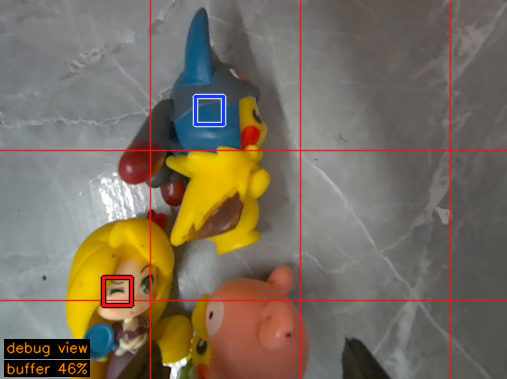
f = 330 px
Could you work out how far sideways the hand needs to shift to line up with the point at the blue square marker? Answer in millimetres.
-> Left 12 mm.
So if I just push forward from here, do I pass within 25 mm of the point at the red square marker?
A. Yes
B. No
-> B. No
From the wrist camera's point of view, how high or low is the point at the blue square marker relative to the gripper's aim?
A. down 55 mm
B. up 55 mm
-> B. up 55 mm
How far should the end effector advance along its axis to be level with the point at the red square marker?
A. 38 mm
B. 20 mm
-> B. 20 mm
